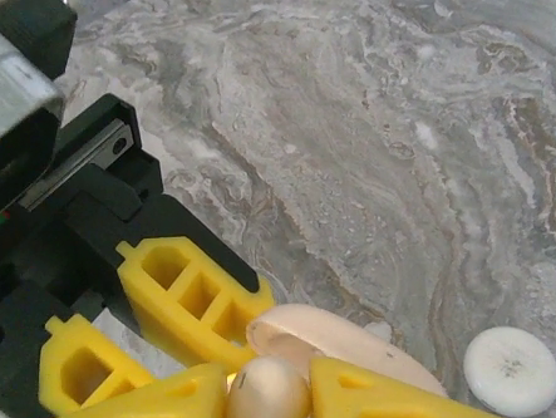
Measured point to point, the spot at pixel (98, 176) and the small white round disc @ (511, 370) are 24.8 centimetres apart.
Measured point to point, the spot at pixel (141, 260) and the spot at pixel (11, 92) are 6.7 centimetres apart.
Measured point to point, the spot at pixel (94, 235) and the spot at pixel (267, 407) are 7.0 centimetres apart.
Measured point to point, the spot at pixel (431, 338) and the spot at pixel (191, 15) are 45.7 centimetres apart.
